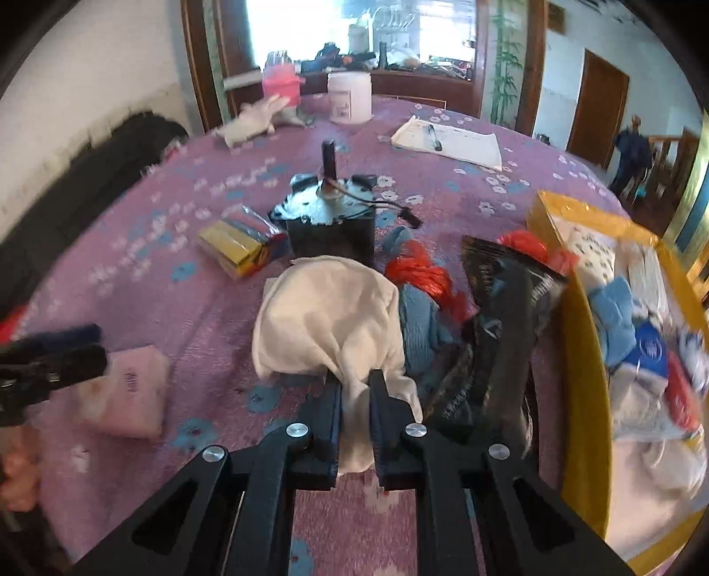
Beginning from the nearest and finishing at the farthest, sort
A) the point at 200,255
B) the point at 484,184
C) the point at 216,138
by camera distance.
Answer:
1. the point at 200,255
2. the point at 484,184
3. the point at 216,138

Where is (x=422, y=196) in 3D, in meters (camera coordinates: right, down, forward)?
(0.074, -0.112, 0.255)

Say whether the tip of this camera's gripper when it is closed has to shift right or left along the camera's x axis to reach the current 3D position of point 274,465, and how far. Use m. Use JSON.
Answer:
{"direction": "left", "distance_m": 0.021}

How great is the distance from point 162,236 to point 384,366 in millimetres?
276

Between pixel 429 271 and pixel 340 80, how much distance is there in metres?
0.467

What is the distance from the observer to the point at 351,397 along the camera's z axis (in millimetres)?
103

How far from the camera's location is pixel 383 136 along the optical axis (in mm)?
384

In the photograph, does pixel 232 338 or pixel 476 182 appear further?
pixel 476 182

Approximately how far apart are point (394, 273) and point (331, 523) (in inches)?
5.43

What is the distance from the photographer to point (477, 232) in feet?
0.716

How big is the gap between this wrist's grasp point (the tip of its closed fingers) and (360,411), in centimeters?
3.0

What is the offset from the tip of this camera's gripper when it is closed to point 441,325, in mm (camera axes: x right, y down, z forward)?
(47, -26, 8)

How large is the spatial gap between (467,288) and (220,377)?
0.170m

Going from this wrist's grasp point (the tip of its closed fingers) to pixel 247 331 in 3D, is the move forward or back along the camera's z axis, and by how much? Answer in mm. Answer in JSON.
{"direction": "forward", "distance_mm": 32}

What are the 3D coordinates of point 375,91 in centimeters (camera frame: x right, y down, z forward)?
(11.1, -91.0, 88.8)

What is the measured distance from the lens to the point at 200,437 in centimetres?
12.0

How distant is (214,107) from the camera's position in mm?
1177

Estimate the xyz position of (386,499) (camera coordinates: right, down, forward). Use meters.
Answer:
(0.017, 0.089, 0.102)

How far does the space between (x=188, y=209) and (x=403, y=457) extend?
0.334 m

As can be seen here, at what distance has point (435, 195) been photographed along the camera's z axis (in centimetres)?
25.6

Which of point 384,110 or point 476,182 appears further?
point 384,110

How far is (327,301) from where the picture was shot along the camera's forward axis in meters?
0.126

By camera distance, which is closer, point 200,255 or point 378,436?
point 378,436

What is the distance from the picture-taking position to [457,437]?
0.101 metres

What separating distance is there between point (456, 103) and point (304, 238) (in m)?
1.154

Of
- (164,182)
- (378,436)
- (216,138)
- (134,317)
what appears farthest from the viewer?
(216,138)

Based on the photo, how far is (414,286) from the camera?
144 millimetres
